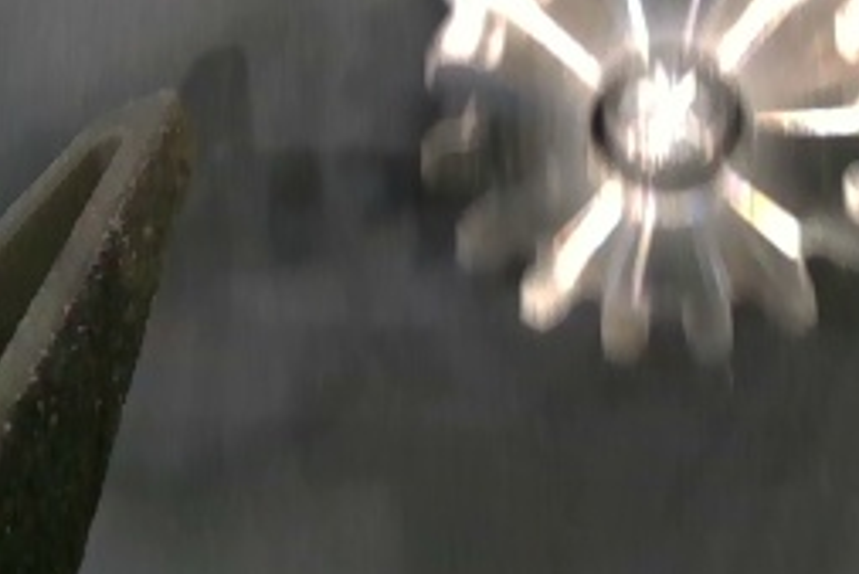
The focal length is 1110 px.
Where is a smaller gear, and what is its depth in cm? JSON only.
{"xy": [663, 144], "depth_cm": 10.7}
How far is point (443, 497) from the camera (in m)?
0.170
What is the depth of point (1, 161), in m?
0.159
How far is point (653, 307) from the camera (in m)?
0.109
